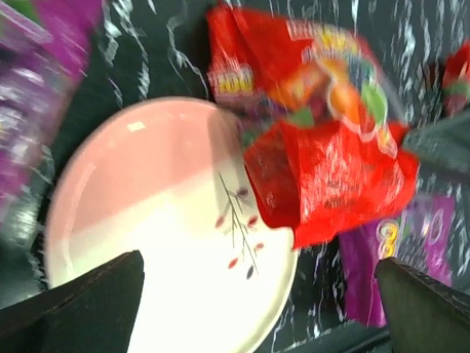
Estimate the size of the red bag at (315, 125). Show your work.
Real size ≈ 17.5 cm
Edge pixels: (272, 15), (354, 226)
Apparent size = sqrt((354 - 272)^2 + (226 - 15)^2) = 226 px
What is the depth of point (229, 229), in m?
0.323
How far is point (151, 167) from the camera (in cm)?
27.8
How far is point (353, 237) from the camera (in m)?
0.398
